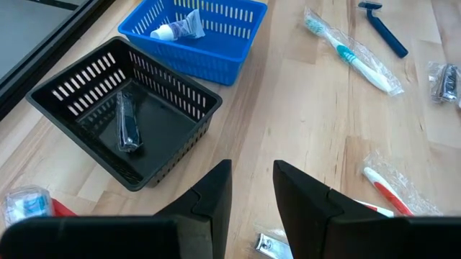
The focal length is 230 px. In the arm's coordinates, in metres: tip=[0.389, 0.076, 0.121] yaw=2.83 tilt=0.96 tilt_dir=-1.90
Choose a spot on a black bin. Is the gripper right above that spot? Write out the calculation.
Black bin: at (167, 114)
Where the gripper would land: (241, 231)
Gap right in the image ≈ -0.085 m
Gap up in the image ≈ 0.128 m
Image right, in the arm's axes = (cos(yaw), sin(yaw)) = (cos(2.83), sin(2.83)) = (-0.952, 0.307)
Image up, in the arm's axes = (-sin(yaw), cos(yaw)) = (-0.307, -0.952)
Move = gap right * image right + gap up * image up = -0.085 * (-0.952, 0.307) + 0.128 * (-0.307, -0.952) = (0.042, -0.148) m
Goal = tip + move = (0.389, 0.076) + (0.042, -0.148) = (0.431, -0.072) m
Length of the move = sqrt(0.042^2 + (-0.148)^2) = 0.154 m
Lined up (within 0.02 m)? 0.154 >= 0.02, so no
